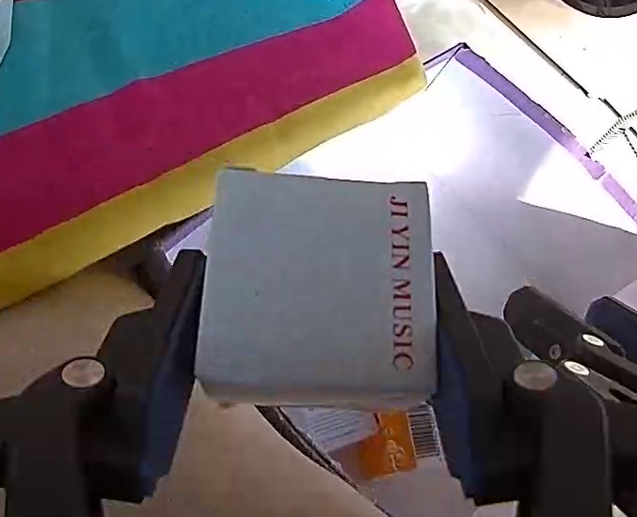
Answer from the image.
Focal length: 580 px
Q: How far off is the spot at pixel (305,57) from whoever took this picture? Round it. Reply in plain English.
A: The camera is separated from the spot at pixel (305,57) by 27 cm.
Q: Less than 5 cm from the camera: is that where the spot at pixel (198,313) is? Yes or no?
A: no
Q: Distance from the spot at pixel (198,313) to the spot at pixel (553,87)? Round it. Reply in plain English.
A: Between the spot at pixel (553,87) and the spot at pixel (198,313), the distance is 170 cm.
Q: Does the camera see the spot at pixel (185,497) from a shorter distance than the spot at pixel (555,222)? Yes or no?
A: yes
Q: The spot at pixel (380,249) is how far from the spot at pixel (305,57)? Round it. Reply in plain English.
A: The direct distance between the spot at pixel (305,57) and the spot at pixel (380,249) works out to 19 cm.
